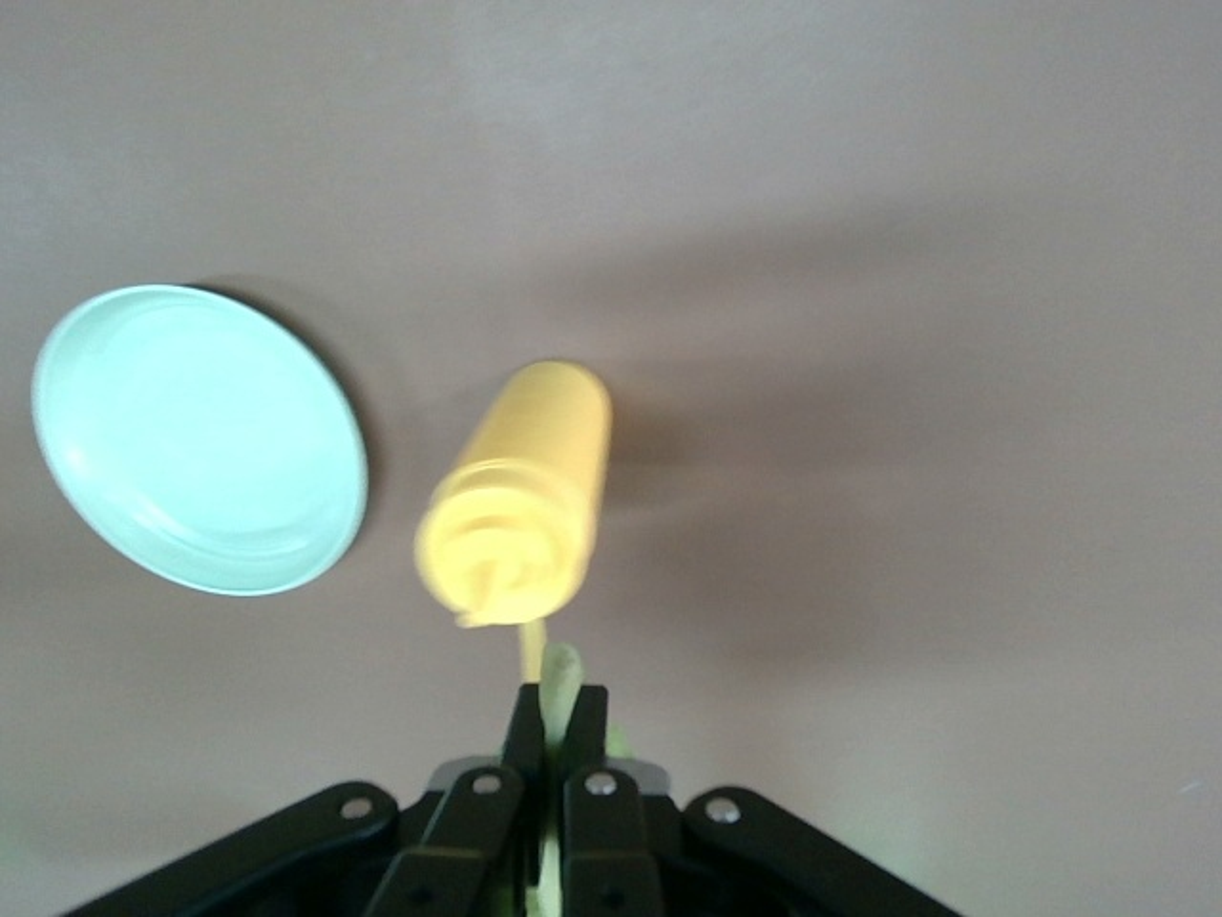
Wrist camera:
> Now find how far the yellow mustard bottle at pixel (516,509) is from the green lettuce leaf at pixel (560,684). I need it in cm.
around 12.6 centimetres
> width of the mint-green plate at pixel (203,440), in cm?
around 20.1 centimetres
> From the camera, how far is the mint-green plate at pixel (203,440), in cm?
around 45.6 centimetres
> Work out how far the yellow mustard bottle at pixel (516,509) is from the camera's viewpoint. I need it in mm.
around 273 millimetres
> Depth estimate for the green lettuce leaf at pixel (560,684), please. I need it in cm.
around 15.2 centimetres
